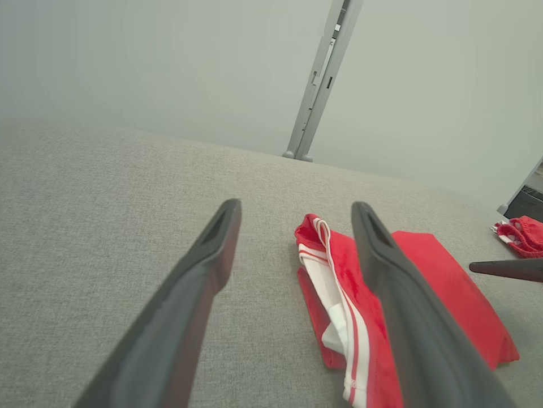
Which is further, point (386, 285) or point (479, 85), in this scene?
point (479, 85)

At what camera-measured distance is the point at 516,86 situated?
0.857 m

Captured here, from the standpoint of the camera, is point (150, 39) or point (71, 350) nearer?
point (71, 350)

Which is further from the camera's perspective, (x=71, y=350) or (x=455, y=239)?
(x=455, y=239)

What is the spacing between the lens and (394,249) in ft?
0.267

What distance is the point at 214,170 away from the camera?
0.406 meters

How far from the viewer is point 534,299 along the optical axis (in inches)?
14.20

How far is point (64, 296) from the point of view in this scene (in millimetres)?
210

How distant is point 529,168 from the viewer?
3.371 feet

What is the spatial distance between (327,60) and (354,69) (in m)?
0.090

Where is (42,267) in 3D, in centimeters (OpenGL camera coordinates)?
(-18.1, -5.1, -22.3)

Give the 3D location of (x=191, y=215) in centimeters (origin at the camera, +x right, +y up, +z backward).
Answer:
(-8.8, -1.2, -31.2)

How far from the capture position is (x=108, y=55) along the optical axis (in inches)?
27.50

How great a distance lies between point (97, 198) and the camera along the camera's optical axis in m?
0.298

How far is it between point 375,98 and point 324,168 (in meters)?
0.482

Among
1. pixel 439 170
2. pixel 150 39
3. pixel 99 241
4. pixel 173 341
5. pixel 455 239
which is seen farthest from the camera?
pixel 439 170

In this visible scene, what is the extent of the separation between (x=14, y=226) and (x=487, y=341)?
45.5cm

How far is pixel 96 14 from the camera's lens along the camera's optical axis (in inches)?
25.37

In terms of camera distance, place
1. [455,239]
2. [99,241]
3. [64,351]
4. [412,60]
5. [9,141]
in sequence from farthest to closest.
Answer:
[412,60] > [455,239] > [9,141] > [99,241] > [64,351]

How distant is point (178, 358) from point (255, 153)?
48.3 cm

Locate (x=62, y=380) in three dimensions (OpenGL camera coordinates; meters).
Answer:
(-0.130, -0.110, -0.173)

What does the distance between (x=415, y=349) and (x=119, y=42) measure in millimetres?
869

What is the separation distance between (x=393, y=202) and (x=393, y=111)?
54.4 centimetres
